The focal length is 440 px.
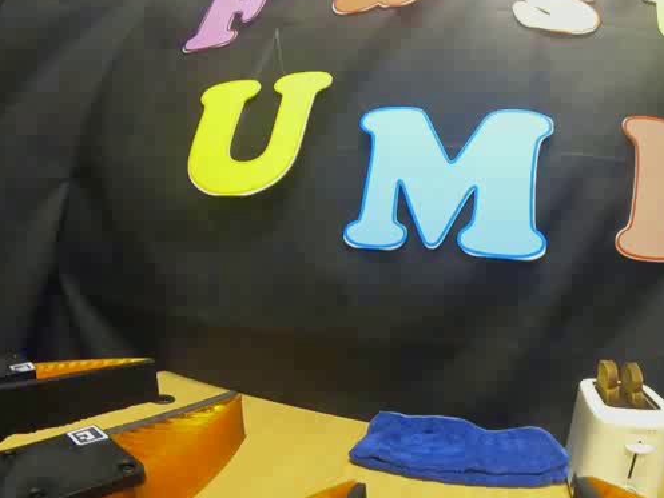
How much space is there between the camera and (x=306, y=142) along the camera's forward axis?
83.0cm

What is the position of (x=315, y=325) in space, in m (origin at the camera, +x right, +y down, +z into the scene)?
(-0.032, 0.154, 0.765)

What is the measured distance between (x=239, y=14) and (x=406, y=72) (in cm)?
61.2

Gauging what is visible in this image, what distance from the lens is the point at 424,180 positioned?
723mm

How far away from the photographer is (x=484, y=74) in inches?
28.67

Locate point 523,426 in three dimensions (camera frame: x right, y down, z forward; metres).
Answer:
(0.309, 0.341, 0.603)

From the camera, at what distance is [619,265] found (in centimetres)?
58.2

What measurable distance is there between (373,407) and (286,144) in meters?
0.596

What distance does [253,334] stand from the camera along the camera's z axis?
2.677ft

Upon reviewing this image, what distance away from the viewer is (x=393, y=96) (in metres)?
0.784

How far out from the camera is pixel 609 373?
1.455 ft

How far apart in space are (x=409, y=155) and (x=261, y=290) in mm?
394

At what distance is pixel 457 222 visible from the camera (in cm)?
69.2

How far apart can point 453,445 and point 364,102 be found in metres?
0.719

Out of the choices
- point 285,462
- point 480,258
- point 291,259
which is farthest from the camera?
point 291,259

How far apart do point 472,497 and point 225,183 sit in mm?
792

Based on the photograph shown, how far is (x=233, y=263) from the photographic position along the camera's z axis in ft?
2.780

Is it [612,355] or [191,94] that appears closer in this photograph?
[612,355]

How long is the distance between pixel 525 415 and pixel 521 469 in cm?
16.9

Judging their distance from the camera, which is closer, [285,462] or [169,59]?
[285,462]

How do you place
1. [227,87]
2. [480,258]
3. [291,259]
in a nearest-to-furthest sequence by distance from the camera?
[480,258]
[291,259]
[227,87]

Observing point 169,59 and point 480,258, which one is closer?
point 480,258

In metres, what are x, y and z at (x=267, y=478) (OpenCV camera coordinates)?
(-0.112, 0.345, 0.507)
